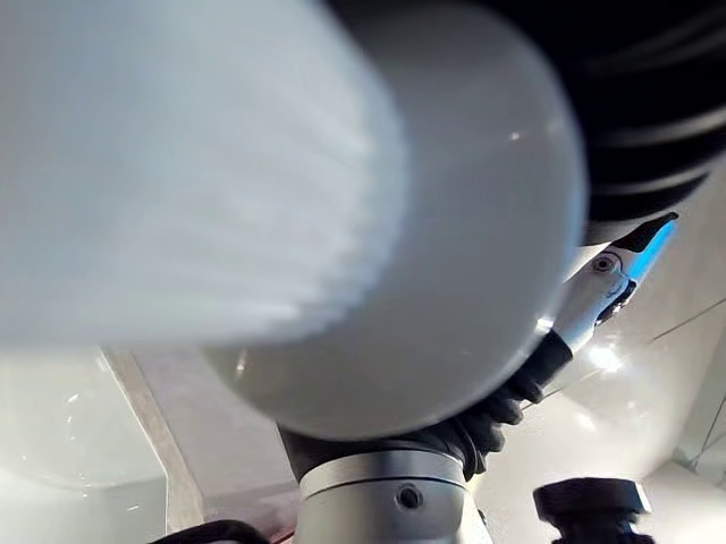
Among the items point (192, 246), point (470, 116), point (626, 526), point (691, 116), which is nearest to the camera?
point (470, 116)

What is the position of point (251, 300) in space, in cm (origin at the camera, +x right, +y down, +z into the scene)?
(-4.3, 0.7, 12.3)

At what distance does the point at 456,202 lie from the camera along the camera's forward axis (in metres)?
0.06

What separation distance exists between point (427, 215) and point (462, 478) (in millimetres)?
100

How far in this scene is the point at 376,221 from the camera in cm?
11.9

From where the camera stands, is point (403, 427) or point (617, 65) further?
point (403, 427)

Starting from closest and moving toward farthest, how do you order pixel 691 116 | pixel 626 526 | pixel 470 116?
pixel 470 116 → pixel 691 116 → pixel 626 526

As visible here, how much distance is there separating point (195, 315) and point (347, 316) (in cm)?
5.3

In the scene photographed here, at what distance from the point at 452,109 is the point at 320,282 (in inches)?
3.25

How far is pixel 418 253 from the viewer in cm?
12.3

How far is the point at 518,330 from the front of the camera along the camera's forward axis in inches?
2.90

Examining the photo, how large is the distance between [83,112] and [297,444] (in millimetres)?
111

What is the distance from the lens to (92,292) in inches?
4.05

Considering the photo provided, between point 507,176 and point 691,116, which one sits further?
point 691,116

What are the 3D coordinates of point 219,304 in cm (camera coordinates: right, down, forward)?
(-5.3, 0.8, 12.0)

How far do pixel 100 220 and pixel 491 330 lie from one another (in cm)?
10.6

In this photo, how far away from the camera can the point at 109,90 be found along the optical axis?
65mm

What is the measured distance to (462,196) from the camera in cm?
6.3

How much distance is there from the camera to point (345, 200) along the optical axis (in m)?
0.12

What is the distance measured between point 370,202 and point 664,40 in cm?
8.0

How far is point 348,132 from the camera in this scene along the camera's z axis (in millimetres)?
110

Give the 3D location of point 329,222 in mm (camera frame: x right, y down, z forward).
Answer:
(-14, -21, 118)
